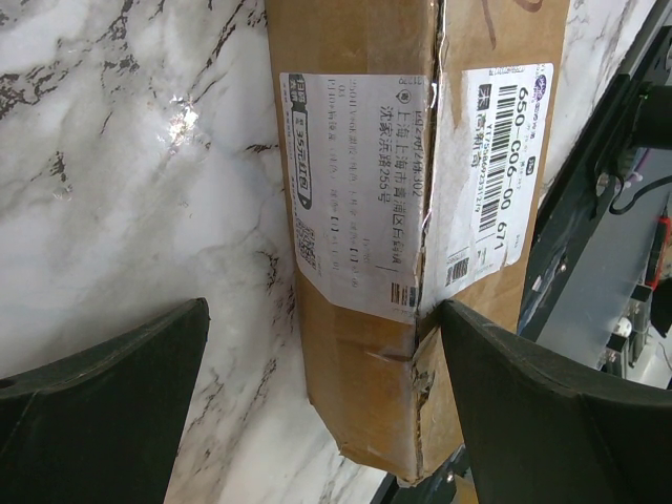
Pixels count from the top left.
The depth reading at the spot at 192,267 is 14.9 centimetres.
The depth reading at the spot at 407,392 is 14.7 centimetres.
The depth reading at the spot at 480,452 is 10.8 centimetres.
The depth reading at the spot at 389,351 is 14.3 centimetres.
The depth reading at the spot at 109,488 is 8.7 centimetres.
